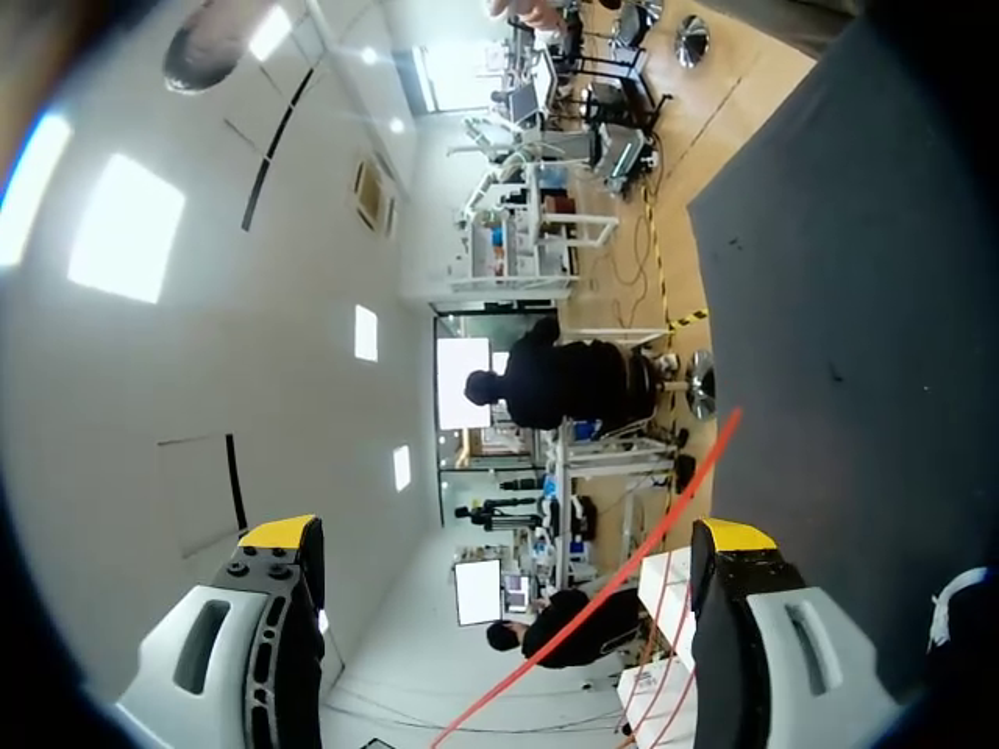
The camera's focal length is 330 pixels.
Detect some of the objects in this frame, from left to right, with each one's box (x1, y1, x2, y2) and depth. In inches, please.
- white workbench: [448, 217, 578, 301]; 168.5 in
- computer monitor: [454, 560, 503, 626]; 84.1 in
- black tripod: [454, 498, 542, 532]; 148.7 in
- computer monitor: [506, 574, 532, 613]; 86.0 in
- computer monitor: [507, 84, 540, 125]; 60.6 in
- white workbench: [554, 420, 674, 590]; 74.0 in
- office chair: [595, 348, 662, 440]; 55.5 in
- white box: [638, 548, 696, 673]; 12.0 in
- round metal stool base: [685, 350, 716, 421]; 58.3 in

